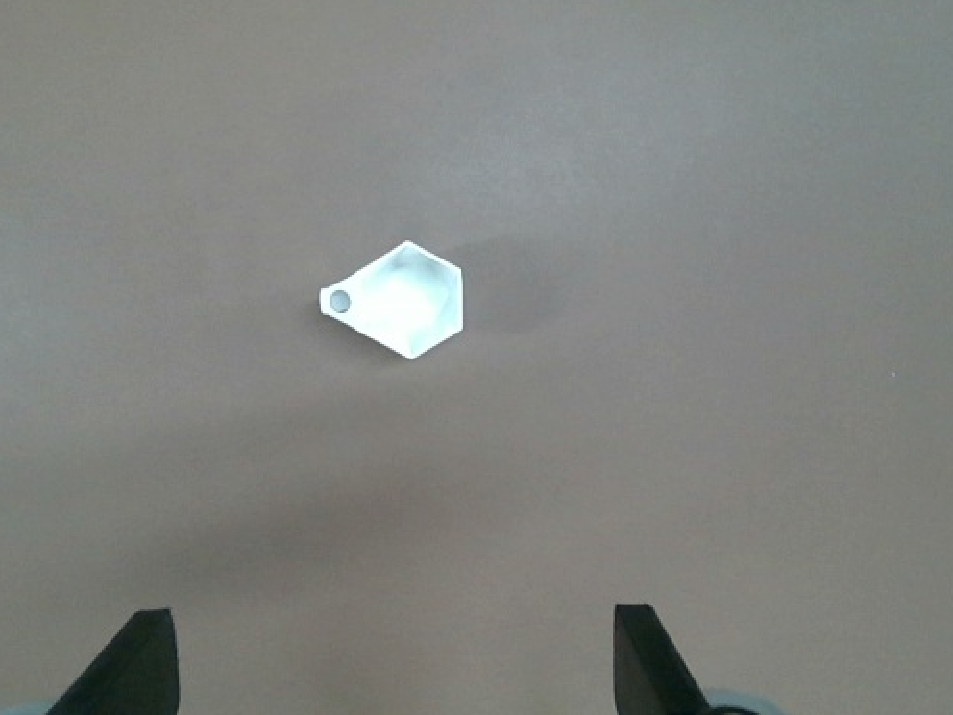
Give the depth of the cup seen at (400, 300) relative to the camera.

The depth is 64.3 cm.

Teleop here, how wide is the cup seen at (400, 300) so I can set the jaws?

That'd be about 10.1 cm.

